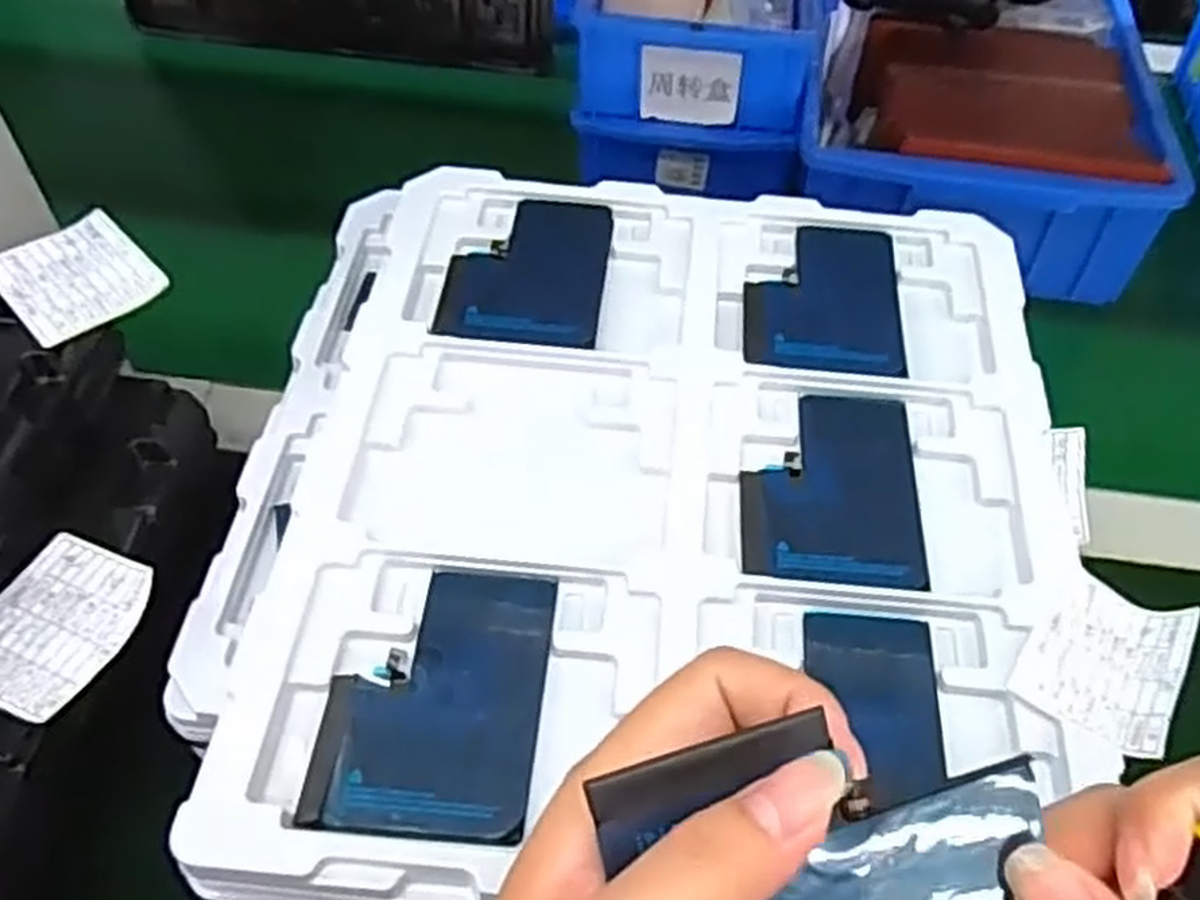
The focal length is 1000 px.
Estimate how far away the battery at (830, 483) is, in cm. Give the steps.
Edges: (834, 395), (834, 583)
Real span: about 7.2 cm
Span in the image = 583 - 395 = 188 px
Depth = focal length * real span / span in the image = 1000 * 7.2 / 188 = 38.3 cm
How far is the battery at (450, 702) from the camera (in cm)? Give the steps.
Edges: (445, 570), (406, 839)
Real span: about 8.8 cm
Span in the image = sqrt((445 - 406)^2 + (839 - 570)^2) = 272 px
Depth = focal length * real span / span in the image = 1000 * 8.8 / 272 = 32.4 cm
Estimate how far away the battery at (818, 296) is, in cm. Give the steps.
Edges: (742, 305), (900, 305)
Real span: about 7.0 cm
Span in the image = 900 - 742 = 158 px
Depth = focal length * real span / span in the image = 1000 * 7.0 / 158 = 44.3 cm
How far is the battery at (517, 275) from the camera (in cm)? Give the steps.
Edges: (445, 277), (606, 276)
Real span: about 7.1 cm
Span in the image = sqrt((606 - 445)^2 + (277 - 276)^2) = 161 px
Depth = focal length * real span / span in the image = 1000 * 7.1 / 161 = 44.1 cm
